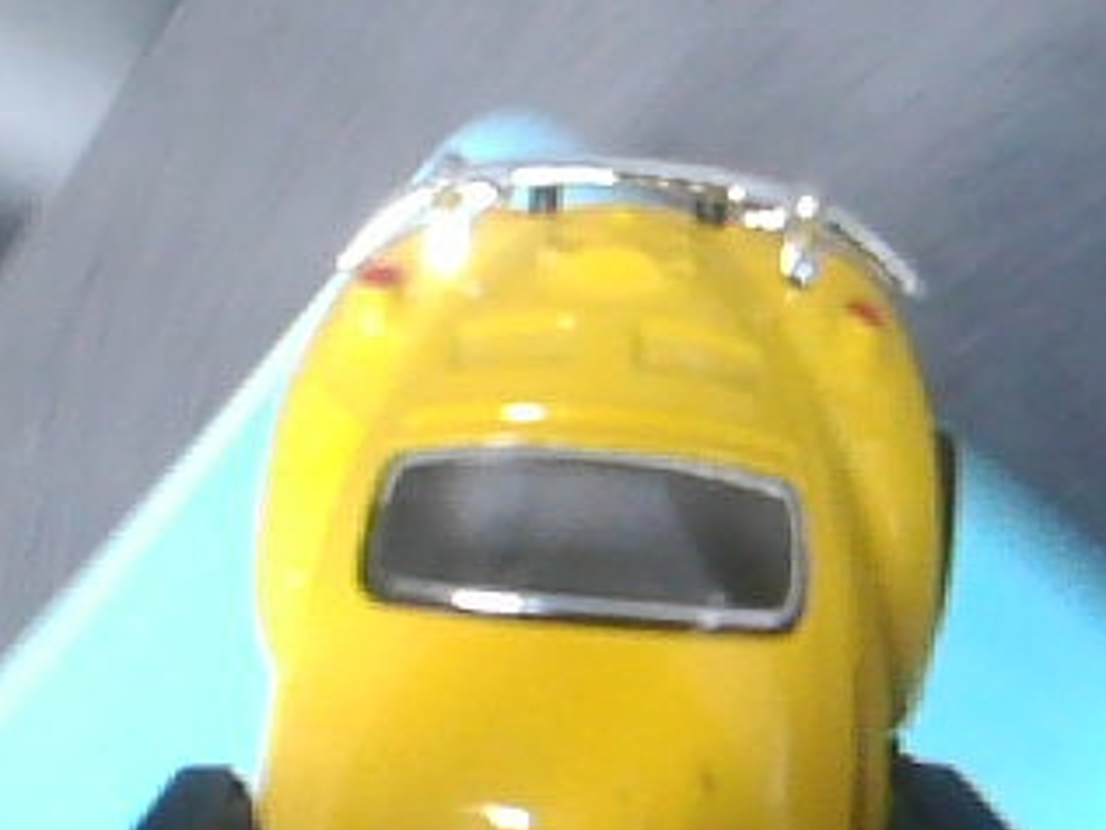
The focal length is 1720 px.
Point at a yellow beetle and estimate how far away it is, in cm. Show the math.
Location: (607, 516)
Endpoints: (263, 769), (884, 812)
Size in pixels = sqrt((884 - 263)**2 + (812 - 769)**2) = 622 px
Physical size ~ 3.5 cm
Distance = focal length * physical size / size in pixels = 1720 * 3.5 / 622 = 9.7 cm
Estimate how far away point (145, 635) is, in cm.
27.8
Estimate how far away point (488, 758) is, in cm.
9.2
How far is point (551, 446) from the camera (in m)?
0.099
